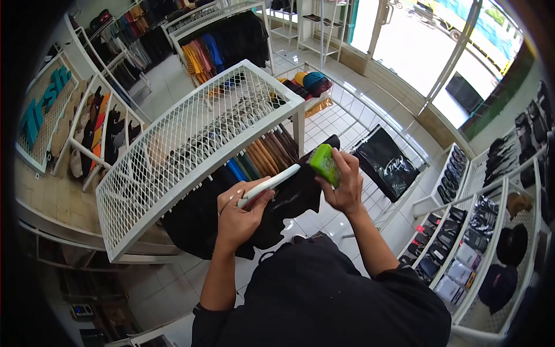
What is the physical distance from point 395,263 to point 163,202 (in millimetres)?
658

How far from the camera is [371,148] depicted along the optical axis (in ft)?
3.350

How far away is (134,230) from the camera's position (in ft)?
1.335

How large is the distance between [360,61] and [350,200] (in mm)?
2255

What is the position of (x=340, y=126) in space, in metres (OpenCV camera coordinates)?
(0.381, -0.334, 1.224)

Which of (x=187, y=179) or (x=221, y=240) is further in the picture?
(x=187, y=179)

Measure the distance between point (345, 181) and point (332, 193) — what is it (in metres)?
0.049

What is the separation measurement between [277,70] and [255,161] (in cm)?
200.6

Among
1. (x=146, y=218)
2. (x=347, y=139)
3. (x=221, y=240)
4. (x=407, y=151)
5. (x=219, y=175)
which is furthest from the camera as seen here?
(x=347, y=139)

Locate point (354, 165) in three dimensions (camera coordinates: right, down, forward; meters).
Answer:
(0.132, -0.013, 0.336)

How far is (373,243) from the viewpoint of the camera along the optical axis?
34.6 centimetres

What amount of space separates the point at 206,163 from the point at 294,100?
0.340 metres

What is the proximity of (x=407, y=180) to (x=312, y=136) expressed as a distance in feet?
2.342

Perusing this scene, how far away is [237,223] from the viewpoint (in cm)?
27.9

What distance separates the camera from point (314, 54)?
2351mm

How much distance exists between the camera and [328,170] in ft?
1.052

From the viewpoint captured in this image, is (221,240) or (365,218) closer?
(221,240)

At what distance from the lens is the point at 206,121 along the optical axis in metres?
0.549

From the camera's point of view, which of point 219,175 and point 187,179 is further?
point 219,175

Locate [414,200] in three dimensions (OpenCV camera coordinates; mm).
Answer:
(1234, 271, 1397)

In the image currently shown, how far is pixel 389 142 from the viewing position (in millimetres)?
1013

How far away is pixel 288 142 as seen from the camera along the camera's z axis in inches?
30.05

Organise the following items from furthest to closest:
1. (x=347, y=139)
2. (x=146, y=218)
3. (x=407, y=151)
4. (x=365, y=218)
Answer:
1. (x=347, y=139)
2. (x=407, y=151)
3. (x=146, y=218)
4. (x=365, y=218)
